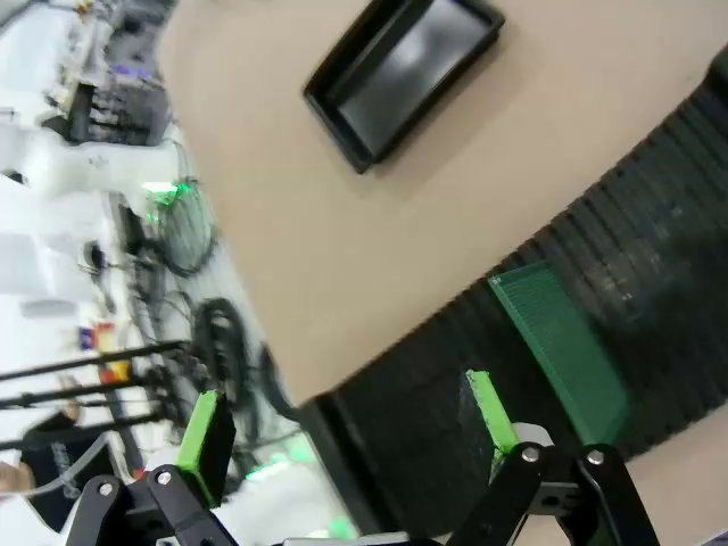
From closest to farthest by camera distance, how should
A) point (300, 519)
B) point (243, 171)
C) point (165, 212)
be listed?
point (243, 171)
point (300, 519)
point (165, 212)

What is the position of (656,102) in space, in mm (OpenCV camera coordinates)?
(210, -130, 224)

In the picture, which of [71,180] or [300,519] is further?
[71,180]

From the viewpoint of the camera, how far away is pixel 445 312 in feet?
1.049

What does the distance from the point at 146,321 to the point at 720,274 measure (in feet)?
3.940

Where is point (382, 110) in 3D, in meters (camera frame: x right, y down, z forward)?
(0.015, -0.167, 0.375)

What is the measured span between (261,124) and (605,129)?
0.410m

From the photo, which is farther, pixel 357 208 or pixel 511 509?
pixel 357 208

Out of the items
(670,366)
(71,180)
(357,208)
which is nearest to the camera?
(670,366)

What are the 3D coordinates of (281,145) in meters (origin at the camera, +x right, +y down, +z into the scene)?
(-0.104, -0.167, 0.471)

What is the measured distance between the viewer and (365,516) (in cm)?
34.8

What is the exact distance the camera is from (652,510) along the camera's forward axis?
227mm

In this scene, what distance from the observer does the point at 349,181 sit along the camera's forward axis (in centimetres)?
40.7

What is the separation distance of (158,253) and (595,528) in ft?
3.435

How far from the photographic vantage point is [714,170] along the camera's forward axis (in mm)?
188

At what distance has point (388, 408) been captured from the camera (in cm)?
35.6

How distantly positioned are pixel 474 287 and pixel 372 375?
0.128m

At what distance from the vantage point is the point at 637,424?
0.751ft

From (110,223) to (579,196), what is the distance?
1.307m

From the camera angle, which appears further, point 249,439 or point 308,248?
point 249,439

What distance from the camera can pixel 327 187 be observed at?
426 millimetres

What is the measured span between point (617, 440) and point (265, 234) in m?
0.429

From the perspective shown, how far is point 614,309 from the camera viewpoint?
0.240m
